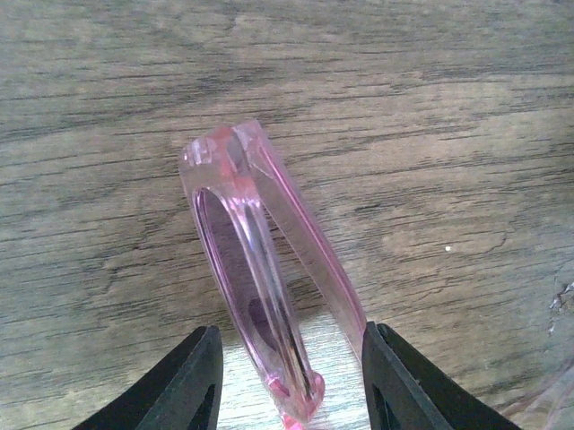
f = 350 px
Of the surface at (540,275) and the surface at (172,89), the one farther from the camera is the surface at (540,275).
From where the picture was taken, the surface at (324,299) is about 10.9 cm away.
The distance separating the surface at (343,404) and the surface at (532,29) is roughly 13.6 cm.
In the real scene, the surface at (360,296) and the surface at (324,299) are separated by 1.2 cm, point to point.
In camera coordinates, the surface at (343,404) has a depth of 11.7 cm.
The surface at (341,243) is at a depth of 10.7 cm.
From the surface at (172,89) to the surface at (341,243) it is 6.4 cm.
